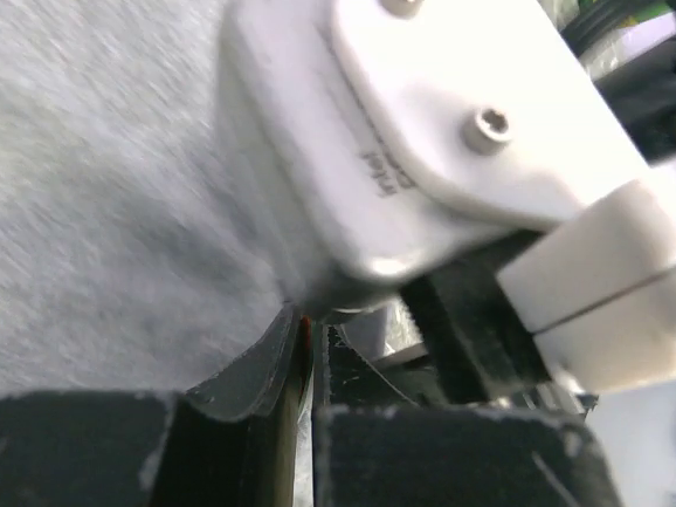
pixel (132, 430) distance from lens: 0.03 metres
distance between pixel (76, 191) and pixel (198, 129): 0.06 metres
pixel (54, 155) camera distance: 0.16 metres
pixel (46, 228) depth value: 0.16 metres
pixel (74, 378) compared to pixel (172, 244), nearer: Pixel (74, 378)
